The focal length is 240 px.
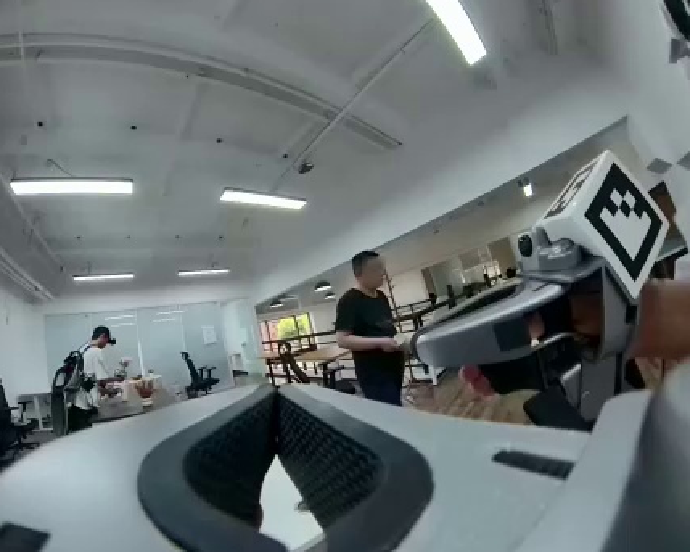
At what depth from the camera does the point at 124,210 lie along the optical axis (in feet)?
9.030

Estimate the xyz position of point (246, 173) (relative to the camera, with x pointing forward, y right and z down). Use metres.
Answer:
(3.261, -1.419, -1.580)

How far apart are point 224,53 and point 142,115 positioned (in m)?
1.128

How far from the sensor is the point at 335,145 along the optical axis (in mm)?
3267

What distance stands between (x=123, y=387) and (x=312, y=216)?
4.225m

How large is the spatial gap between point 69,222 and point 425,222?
5659 millimetres

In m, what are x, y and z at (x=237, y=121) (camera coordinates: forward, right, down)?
(2.295, -1.147, -1.805)

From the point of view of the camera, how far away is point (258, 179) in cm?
351.8

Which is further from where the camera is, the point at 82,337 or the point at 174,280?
the point at 174,280

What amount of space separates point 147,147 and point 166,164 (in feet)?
1.374

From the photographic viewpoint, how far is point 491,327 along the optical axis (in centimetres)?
14.9

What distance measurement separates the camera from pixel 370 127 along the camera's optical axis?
2.903m

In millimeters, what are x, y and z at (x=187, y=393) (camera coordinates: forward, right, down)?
(4414, -3426, 2773)

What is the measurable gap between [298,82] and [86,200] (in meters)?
3.388

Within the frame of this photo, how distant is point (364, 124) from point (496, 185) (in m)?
1.765

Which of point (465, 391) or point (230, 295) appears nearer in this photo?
point (465, 391)

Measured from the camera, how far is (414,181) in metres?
3.446

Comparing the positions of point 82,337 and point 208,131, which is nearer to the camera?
point 208,131

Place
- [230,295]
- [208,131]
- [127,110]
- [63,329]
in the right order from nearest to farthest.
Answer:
[127,110], [208,131], [63,329], [230,295]

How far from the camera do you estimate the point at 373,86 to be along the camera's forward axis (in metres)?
2.393

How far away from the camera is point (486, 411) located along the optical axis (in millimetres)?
2154

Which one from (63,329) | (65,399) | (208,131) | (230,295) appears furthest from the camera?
(230,295)

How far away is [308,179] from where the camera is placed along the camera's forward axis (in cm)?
386.0
